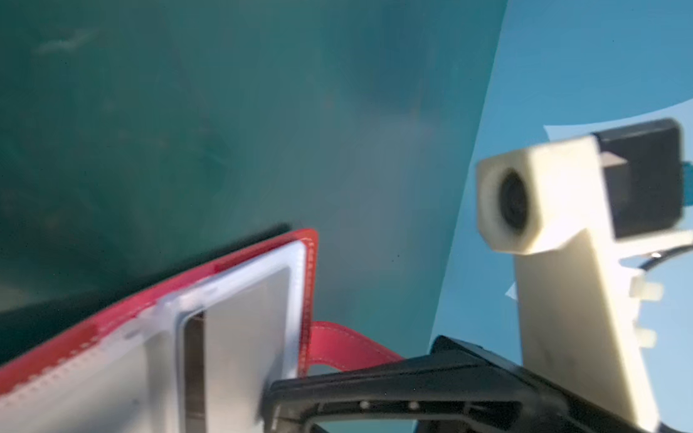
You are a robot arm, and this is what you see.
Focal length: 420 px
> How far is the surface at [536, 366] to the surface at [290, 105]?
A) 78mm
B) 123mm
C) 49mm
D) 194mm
B
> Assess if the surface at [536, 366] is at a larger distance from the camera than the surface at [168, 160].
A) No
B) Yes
B
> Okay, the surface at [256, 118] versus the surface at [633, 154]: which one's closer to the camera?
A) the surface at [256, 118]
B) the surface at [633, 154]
A
